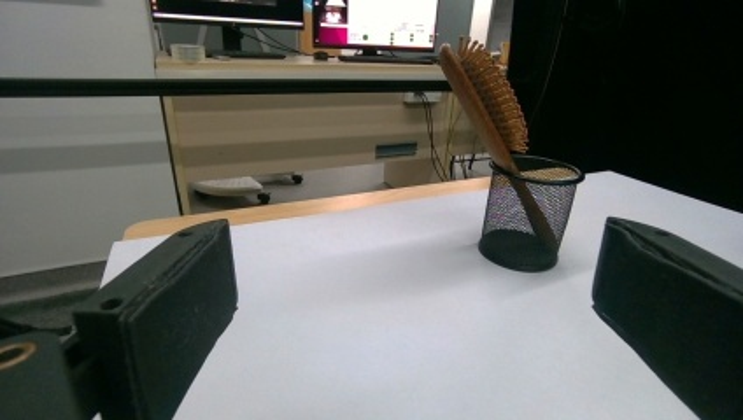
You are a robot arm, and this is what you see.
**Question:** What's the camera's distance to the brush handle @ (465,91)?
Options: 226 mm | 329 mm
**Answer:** 329 mm

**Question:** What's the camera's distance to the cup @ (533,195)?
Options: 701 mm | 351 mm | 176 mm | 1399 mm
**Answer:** 351 mm

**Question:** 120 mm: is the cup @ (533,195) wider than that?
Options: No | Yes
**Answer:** No

